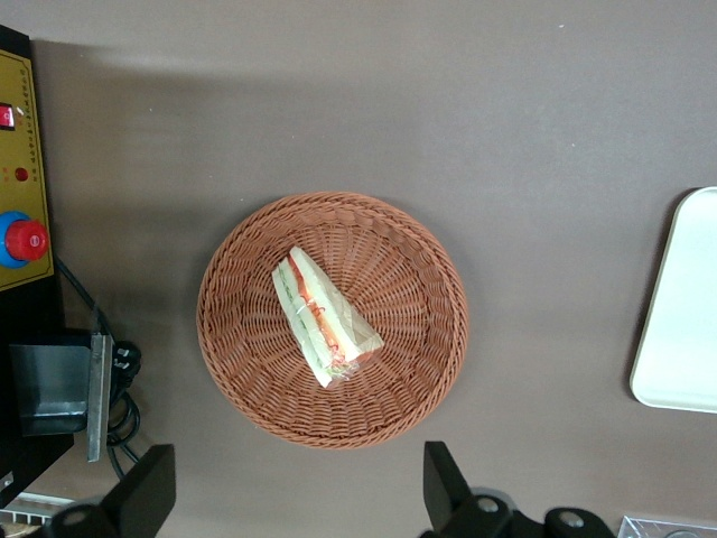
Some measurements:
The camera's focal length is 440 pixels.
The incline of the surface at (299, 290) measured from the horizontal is 49 degrees.
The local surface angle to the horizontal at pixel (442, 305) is 64 degrees.
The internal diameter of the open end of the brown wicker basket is 27.2 cm.
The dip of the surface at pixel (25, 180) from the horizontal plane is 90 degrees.
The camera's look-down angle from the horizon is 78 degrees.
